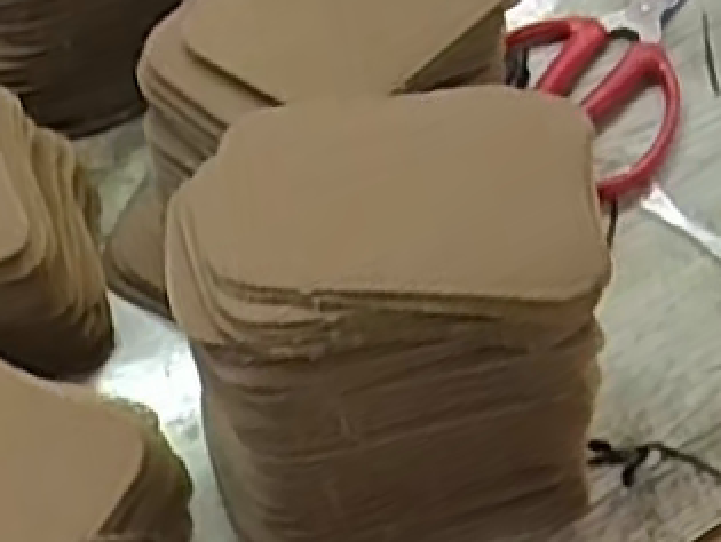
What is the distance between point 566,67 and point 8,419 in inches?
12.08

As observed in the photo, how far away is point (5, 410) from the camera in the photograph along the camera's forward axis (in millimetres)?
437

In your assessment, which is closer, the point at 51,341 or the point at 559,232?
the point at 559,232

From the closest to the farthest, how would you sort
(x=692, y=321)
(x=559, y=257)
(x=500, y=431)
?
(x=559, y=257) → (x=500, y=431) → (x=692, y=321)

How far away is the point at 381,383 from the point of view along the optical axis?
0.404 metres

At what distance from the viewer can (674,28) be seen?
0.634 metres

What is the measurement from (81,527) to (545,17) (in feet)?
1.141

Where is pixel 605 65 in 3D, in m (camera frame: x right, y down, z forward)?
(0.112, -0.094, 0.612)

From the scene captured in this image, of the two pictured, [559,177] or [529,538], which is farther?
[529,538]

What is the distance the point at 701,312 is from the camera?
0.525 meters

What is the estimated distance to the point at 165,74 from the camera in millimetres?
478

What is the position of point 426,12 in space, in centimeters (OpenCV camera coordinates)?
(2.4, -9.3, 48.5)

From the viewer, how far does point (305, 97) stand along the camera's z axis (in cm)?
46.0

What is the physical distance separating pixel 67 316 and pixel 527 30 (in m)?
0.260

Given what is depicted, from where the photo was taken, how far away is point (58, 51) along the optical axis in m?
0.561

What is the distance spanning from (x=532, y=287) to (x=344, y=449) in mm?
84

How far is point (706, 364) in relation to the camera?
0.511 meters

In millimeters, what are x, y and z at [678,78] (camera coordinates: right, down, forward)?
(146, -88, 611)

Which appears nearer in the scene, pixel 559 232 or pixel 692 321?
pixel 559 232

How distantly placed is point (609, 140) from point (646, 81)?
41 millimetres

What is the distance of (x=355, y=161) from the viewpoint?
416 millimetres

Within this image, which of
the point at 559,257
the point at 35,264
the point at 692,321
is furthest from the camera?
the point at 692,321

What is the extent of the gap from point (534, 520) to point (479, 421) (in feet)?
0.203
